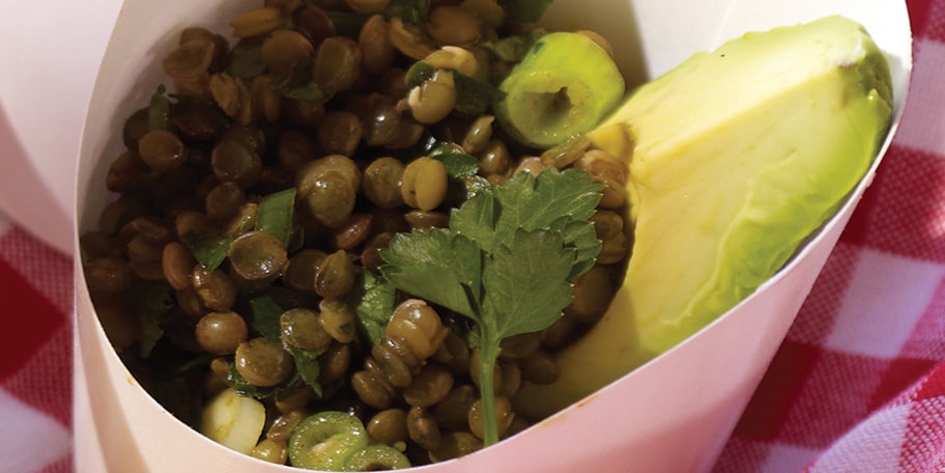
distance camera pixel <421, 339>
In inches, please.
7.6 in.
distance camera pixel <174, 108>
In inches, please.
8.3 in.
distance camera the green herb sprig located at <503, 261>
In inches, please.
7.5 in.
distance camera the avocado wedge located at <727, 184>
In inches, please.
7.6 in.
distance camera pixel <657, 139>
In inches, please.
8.0 in.
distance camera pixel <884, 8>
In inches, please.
7.7 in.
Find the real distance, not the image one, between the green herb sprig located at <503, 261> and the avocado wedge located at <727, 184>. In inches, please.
1.2 in.
